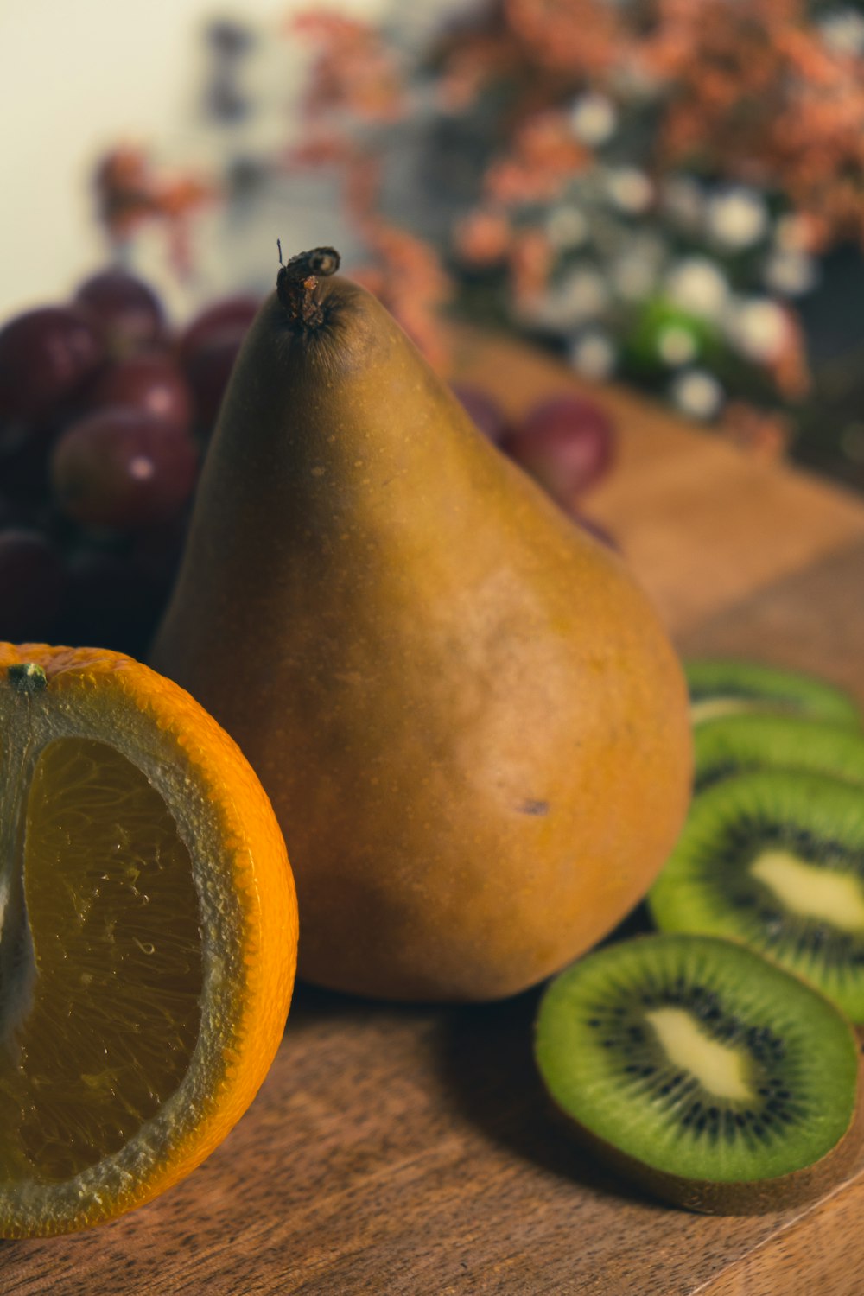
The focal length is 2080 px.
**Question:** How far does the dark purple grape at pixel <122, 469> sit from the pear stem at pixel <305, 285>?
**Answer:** 90 millimetres

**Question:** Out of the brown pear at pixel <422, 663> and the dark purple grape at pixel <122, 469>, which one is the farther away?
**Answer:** the dark purple grape

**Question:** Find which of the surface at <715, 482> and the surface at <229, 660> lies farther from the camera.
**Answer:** the surface at <715, 482>

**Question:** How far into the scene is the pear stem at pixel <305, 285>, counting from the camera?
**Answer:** 276 millimetres

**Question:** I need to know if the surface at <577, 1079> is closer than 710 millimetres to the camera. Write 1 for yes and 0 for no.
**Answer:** 1

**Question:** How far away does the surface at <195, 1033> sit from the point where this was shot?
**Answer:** 273 millimetres

